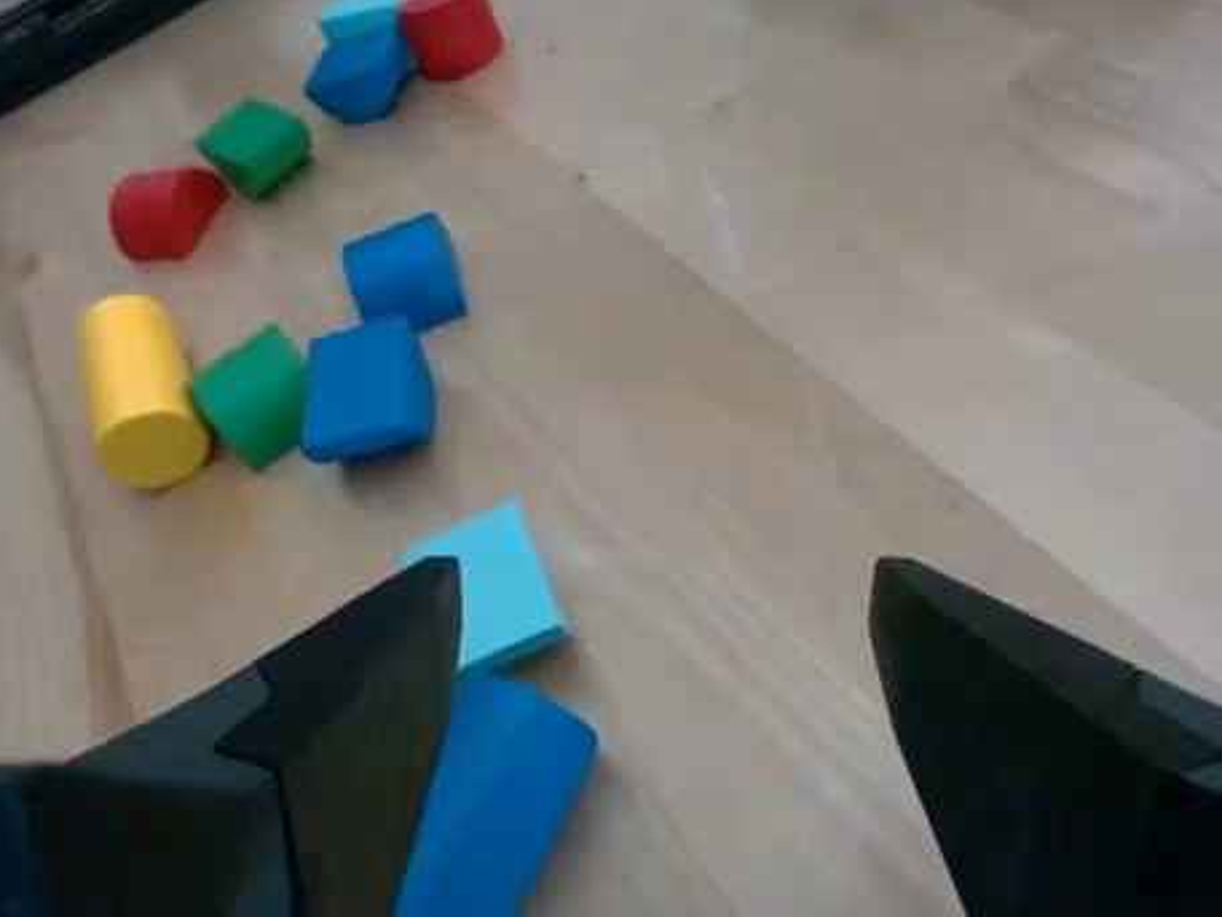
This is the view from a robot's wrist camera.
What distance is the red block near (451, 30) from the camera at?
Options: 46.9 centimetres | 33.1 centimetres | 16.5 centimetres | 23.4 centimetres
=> 33.1 centimetres
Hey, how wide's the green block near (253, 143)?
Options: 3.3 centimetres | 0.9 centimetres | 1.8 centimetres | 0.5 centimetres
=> 3.3 centimetres
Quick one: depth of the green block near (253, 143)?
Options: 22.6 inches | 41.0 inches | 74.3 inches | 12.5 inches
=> 12.5 inches
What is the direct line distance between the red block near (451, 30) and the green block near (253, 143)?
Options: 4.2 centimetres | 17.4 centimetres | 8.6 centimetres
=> 8.6 centimetres
